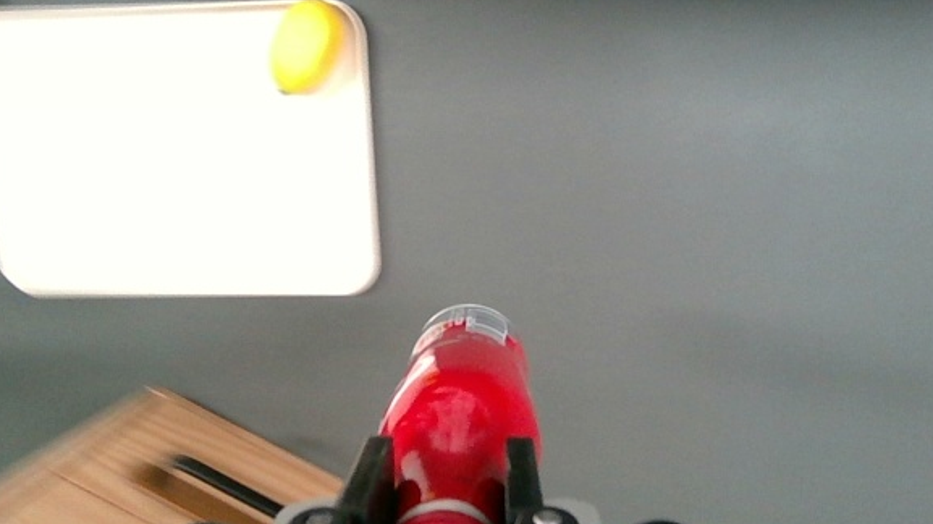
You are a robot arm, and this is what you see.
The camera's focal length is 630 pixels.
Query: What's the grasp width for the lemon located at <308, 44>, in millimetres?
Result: ~53 mm
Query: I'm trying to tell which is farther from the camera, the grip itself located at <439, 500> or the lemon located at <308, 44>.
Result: the lemon
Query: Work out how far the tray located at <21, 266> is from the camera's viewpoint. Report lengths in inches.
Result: ~23.7 in
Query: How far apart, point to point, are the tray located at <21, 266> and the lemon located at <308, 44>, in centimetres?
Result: ~37.1 cm
